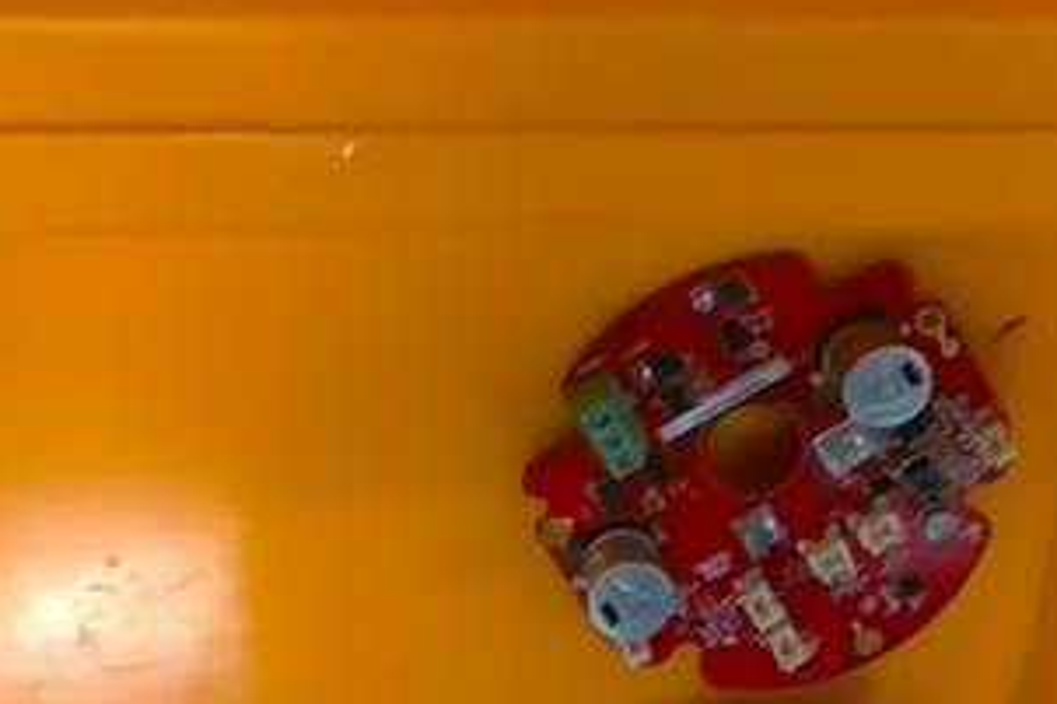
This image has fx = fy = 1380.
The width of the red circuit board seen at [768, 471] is 3.5 inches.
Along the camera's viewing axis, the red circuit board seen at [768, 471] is 10.9 inches out.
